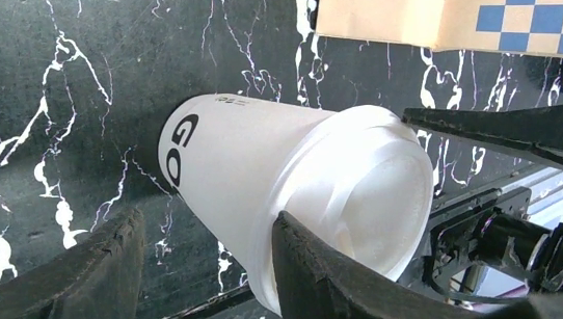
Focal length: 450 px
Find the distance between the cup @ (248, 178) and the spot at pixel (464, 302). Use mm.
Straight line: 481 millimetres.
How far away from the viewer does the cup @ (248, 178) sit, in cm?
Looks like 16.4 centimetres.
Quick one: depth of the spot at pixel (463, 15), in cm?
Estimated at 23.5 centimetres.
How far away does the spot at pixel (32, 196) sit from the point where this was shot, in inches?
The camera is 7.9 inches from the spot at pixel (32, 196).
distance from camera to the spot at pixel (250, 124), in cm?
Its depth is about 18.4 centimetres.
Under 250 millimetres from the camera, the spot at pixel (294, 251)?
Yes.
